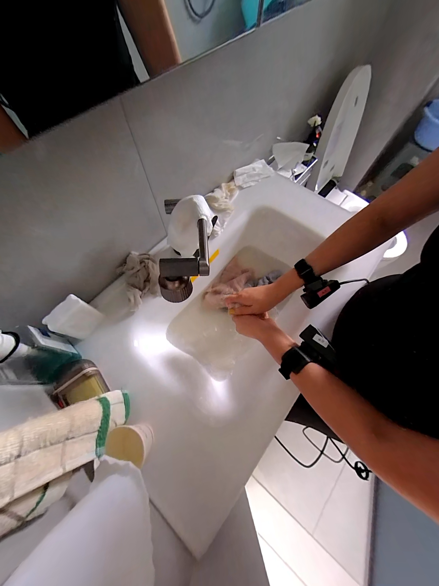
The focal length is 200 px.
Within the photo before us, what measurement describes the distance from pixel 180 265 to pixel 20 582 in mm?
285

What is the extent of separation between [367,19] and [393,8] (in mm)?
118

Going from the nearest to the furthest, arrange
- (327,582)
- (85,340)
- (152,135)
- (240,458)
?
(240,458) < (85,340) < (152,135) < (327,582)

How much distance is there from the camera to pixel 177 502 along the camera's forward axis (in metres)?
0.33

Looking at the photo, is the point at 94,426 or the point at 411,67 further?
the point at 411,67

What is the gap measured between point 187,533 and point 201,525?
0.02m

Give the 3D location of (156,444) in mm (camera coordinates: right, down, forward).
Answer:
(-115, 274, 370)

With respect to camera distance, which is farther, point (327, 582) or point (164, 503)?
point (327, 582)

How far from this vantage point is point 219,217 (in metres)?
0.57

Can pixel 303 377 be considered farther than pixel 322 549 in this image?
No

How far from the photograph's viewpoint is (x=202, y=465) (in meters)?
0.36

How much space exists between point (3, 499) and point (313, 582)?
139.8 cm

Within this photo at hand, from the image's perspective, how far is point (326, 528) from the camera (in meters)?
0.91

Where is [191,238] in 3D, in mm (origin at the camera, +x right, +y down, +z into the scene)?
(-58, -114, 424)

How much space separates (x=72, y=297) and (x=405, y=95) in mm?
1586

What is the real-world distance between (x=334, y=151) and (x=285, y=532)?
1.79 meters

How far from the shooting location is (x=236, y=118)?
70.7 centimetres

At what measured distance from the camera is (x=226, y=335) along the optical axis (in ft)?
1.83

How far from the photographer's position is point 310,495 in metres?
0.97

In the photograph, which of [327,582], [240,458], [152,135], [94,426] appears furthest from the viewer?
[327,582]

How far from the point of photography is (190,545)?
0.30 m

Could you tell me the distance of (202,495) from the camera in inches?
13.45

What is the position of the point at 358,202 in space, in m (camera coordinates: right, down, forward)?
(0.781, -0.508, 1.146)
